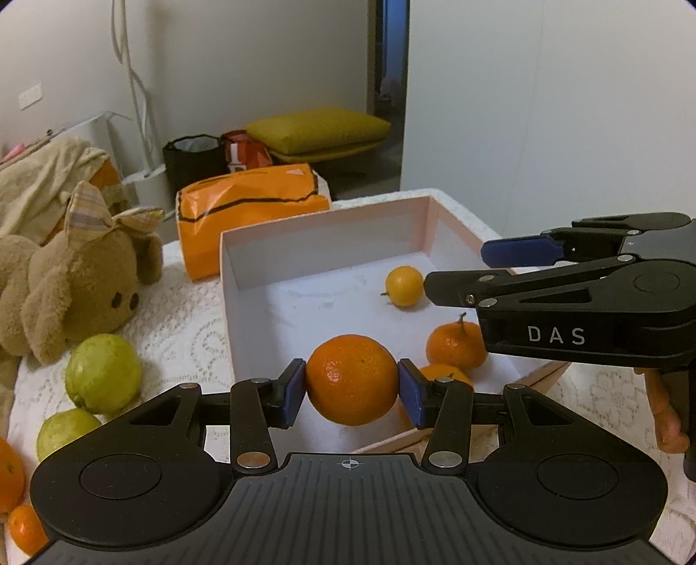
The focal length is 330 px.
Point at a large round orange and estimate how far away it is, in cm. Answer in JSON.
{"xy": [351, 381], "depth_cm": 12.4}
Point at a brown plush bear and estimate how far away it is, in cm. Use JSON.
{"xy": [71, 289], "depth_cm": 18.7}
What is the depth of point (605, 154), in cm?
35.3
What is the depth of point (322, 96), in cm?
162.1
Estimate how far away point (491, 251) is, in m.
0.193
